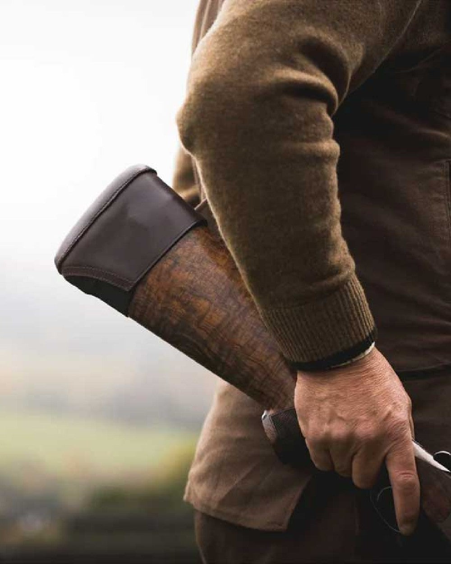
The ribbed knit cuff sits 1.25 m from the camera.
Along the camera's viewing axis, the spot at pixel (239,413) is 1.45 m out.
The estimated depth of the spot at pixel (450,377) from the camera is 1.38 m.
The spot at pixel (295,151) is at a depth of 1.21 m.
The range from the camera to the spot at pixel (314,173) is 1.22 m.
